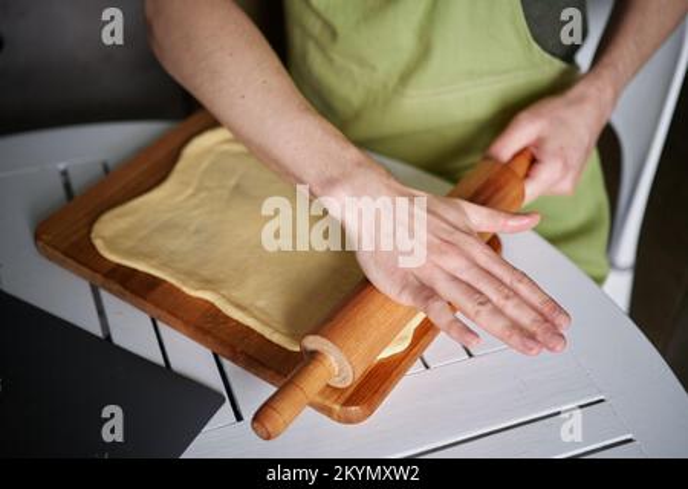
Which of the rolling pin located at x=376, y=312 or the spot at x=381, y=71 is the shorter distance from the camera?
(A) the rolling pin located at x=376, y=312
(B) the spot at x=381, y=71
(A)

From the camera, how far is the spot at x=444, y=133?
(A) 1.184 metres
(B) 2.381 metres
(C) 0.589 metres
(A)

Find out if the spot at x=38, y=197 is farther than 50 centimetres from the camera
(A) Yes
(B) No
(A)

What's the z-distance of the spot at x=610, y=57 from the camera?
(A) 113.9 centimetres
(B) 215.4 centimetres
(A)

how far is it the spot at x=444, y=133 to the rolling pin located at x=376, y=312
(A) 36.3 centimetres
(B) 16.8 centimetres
(A)

